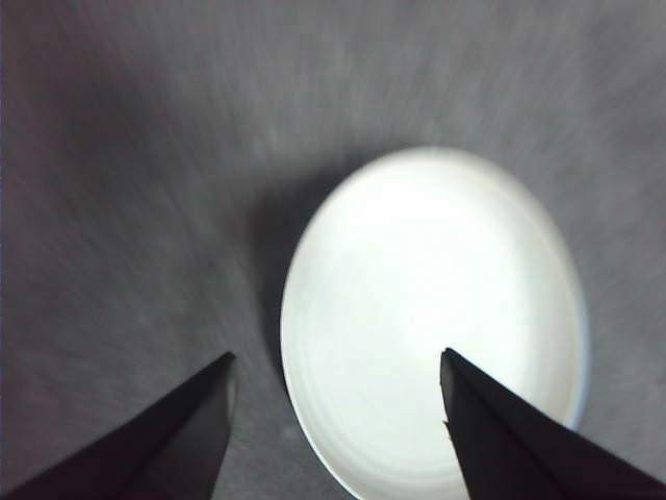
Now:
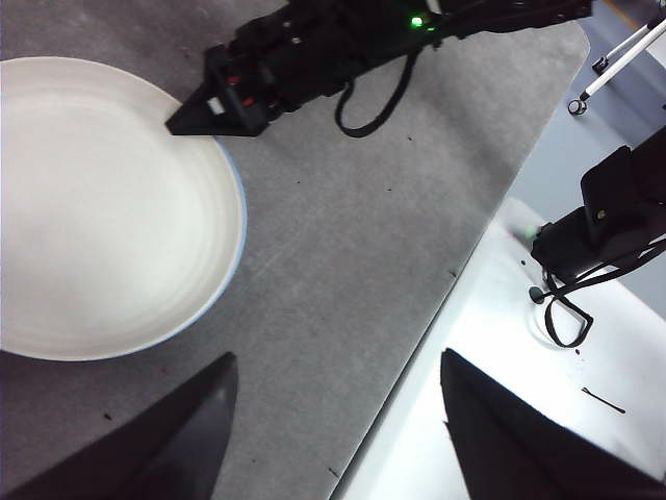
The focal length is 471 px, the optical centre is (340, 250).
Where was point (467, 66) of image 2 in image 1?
out of view
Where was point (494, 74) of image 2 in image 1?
out of view
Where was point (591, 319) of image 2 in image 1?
out of view
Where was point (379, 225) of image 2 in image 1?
out of view
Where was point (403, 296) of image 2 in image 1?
out of view
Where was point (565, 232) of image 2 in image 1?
out of view
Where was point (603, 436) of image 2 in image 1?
out of view
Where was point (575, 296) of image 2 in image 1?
out of view
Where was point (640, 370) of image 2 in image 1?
out of view
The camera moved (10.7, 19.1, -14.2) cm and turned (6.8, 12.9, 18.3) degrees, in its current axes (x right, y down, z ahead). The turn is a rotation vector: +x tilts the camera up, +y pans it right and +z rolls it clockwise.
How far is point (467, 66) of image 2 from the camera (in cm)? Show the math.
Same point in image 1: out of view, so can't triangulate
Depth by eye ~ 62.6 cm
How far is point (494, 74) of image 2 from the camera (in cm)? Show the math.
Same point in image 1: out of view, so can't triangulate
Depth by eye ~ 64.4 cm
